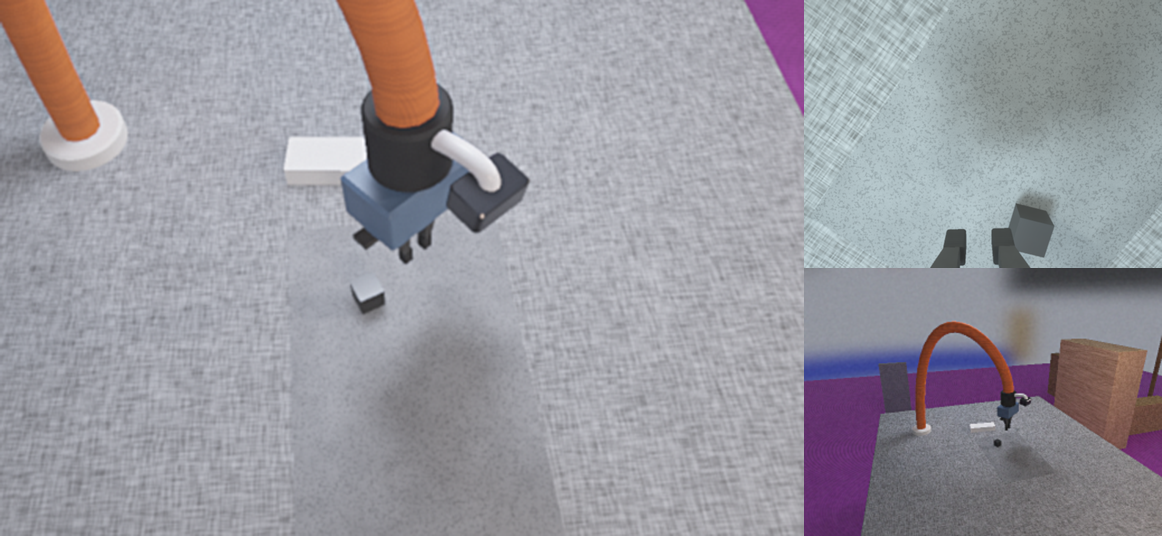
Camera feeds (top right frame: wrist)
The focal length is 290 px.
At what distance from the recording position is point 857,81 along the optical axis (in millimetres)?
200

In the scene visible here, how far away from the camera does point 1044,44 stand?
197 millimetres

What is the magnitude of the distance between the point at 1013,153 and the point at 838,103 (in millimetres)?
130

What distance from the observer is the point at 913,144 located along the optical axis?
0.207 metres

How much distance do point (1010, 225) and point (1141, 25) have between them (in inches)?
6.67

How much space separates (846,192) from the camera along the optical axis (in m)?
0.212

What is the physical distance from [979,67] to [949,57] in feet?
0.071

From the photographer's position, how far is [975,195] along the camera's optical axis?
214 millimetres

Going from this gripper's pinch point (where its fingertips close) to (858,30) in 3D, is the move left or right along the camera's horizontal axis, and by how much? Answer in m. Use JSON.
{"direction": "left", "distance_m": 0.083}

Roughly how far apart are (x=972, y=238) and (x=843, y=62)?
15.8cm

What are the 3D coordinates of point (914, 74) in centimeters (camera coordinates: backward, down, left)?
(-19.9, -4.1, 4.7)

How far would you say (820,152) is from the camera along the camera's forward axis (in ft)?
0.681

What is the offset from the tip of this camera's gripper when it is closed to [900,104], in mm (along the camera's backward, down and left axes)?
(-61, -72, 56)

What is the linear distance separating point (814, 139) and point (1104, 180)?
0.701ft

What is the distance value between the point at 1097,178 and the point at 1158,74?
8.5 cm

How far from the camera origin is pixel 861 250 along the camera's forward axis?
0.723 feet

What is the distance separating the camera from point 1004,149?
208 millimetres

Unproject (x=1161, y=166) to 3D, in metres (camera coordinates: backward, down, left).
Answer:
(-0.212, 0.024, -0.133)

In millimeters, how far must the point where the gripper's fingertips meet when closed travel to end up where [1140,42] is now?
169

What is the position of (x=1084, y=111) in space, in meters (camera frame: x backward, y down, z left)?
(-0.205, -0.016, -0.073)

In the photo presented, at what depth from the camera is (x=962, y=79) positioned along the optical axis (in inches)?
7.87
